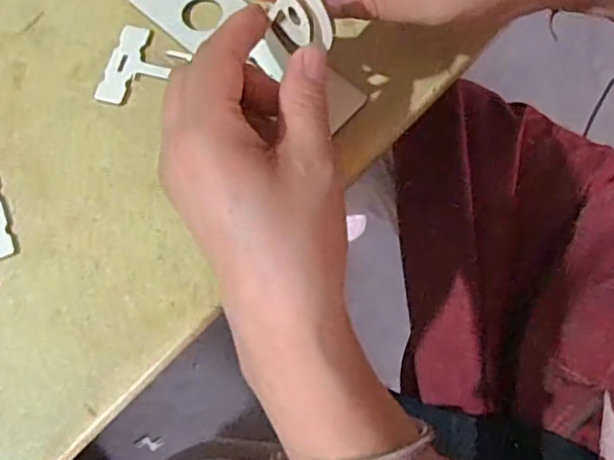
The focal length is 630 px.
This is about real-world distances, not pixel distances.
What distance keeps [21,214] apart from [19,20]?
0.12 meters

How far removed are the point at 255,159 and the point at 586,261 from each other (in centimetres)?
29.4

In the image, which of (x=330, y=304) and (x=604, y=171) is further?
(x=604, y=171)

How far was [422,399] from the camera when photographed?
18.89 inches

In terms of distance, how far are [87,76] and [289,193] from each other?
0.17 m

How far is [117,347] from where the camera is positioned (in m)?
0.31

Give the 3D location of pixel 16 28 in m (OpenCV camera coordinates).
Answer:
(-0.165, -0.115, 0.368)

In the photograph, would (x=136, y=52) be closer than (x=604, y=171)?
Yes

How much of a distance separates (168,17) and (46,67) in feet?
0.24

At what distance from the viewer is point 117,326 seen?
1.017ft

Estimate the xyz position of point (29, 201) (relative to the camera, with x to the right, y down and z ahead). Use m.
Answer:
(-0.143, -0.015, 0.335)

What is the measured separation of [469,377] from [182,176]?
0.926 ft

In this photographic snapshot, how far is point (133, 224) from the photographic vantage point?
0.33 metres

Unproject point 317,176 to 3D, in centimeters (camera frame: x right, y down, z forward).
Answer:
(0.5, -2.2, 25.8)

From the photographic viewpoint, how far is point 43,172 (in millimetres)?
339

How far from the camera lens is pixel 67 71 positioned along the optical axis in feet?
1.17

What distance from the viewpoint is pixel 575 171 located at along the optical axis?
48.7cm

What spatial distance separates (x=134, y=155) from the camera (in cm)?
33.9

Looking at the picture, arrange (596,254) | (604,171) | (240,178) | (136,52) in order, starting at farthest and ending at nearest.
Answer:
(604,171) > (596,254) > (136,52) > (240,178)

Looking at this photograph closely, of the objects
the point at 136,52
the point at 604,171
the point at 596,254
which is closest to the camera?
the point at 136,52

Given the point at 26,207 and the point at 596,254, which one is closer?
the point at 26,207

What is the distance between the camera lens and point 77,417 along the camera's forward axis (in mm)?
298
